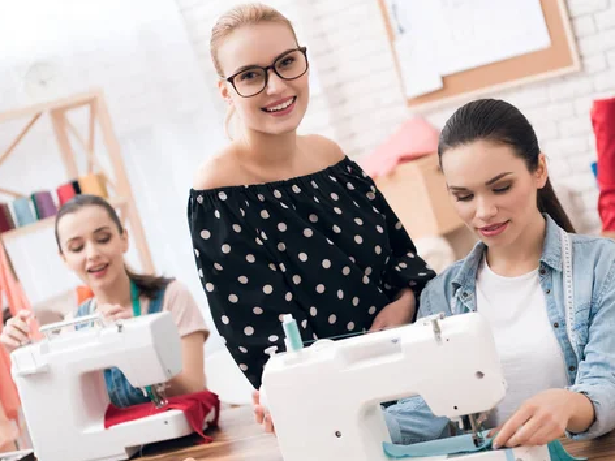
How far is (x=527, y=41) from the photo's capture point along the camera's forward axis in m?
4.28

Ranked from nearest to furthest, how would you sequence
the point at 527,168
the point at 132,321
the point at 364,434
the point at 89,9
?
the point at 364,434 < the point at 527,168 < the point at 132,321 < the point at 89,9

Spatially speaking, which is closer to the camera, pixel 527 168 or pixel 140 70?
pixel 527 168

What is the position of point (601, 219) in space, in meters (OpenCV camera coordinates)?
(1.16, -0.04, 4.12)

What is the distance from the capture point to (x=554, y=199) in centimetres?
209

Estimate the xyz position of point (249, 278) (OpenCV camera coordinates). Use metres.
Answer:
(-0.11, 0.09, 2.05)

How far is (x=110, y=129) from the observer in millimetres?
4505

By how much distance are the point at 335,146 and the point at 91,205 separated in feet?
3.32

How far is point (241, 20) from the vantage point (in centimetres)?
203

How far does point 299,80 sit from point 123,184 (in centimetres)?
260

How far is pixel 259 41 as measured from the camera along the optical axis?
201cm

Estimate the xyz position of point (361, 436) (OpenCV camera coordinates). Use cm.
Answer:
(8, 32, 162)

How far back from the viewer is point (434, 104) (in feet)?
15.2

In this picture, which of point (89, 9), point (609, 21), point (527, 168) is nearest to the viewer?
point (527, 168)

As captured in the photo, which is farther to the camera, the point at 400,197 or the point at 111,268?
the point at 400,197

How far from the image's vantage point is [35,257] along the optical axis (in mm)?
4655

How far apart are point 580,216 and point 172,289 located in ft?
6.57

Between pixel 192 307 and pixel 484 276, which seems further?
pixel 192 307

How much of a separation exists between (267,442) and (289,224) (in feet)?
1.94

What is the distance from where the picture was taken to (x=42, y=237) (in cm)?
467

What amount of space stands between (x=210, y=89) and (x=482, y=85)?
1.39 m

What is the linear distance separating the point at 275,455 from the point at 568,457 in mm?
782

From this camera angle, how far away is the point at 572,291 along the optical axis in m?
1.88
